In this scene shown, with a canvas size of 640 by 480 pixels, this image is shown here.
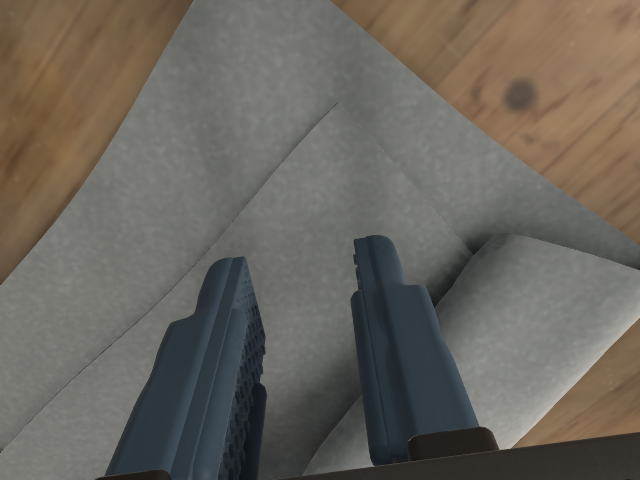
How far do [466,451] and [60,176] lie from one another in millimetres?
136

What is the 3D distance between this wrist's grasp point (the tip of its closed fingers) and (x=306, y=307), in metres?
0.02

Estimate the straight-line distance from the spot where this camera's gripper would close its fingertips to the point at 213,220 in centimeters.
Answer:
3.7

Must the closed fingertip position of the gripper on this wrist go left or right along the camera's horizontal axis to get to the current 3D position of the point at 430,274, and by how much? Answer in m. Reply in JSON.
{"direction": "right", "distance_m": 0.039}

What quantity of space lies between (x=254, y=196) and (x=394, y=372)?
81mm

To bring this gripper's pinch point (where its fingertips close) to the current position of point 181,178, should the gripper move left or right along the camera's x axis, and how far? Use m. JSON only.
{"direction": "left", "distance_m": 0.037}

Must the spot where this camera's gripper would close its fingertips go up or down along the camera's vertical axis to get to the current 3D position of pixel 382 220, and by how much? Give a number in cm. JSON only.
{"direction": "up", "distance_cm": 2.0}

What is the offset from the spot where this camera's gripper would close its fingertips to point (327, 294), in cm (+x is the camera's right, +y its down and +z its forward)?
(0.6, 0.3, 2.1)

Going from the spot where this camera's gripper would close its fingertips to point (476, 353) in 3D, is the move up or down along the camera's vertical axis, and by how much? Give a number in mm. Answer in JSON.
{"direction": "down", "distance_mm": 20}

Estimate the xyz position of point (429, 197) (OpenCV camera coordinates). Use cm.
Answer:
(3.3, -1.3, 16.1)

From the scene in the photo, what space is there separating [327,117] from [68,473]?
16.8 cm

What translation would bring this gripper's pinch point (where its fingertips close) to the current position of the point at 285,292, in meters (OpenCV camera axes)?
(-0.008, 0.003, 0.020)

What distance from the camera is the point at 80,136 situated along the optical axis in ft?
0.50

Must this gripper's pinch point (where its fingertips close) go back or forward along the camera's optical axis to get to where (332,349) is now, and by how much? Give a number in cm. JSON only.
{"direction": "forward", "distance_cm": 3.0}

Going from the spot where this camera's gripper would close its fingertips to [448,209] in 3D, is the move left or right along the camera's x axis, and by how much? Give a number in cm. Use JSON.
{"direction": "right", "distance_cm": 4.2}

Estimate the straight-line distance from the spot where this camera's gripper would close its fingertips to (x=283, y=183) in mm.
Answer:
32

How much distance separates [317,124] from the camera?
0.15 metres

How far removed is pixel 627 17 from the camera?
0.465 feet

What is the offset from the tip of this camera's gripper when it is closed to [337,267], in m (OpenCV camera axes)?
(0.009, -0.005, 0.017)

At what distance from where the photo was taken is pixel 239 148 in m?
0.15
